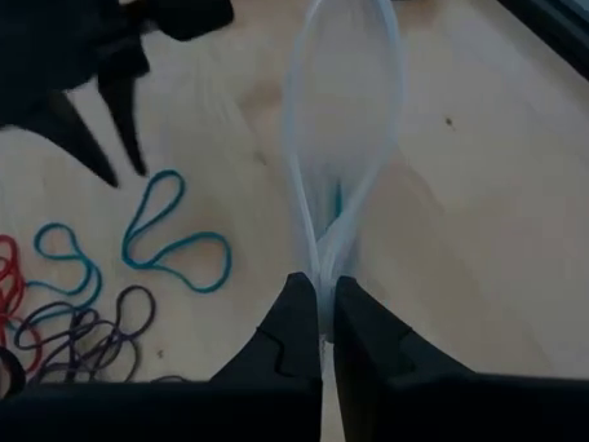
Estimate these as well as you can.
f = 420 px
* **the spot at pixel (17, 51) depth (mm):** 161
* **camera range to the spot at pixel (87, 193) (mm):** 325
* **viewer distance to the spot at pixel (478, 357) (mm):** 225
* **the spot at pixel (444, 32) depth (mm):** 322
